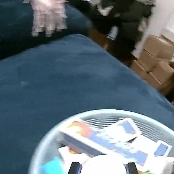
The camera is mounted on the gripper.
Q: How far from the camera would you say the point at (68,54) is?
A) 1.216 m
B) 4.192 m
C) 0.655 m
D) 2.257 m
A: C) 0.655 m
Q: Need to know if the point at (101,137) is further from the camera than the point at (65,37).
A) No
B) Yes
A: A) No
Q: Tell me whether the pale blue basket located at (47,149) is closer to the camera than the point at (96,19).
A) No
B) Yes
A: B) Yes
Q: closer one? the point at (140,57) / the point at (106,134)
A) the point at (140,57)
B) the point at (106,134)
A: B) the point at (106,134)
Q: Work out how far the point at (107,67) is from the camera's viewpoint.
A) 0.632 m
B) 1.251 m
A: A) 0.632 m
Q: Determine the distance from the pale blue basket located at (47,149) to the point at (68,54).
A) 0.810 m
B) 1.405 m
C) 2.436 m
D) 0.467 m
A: D) 0.467 m
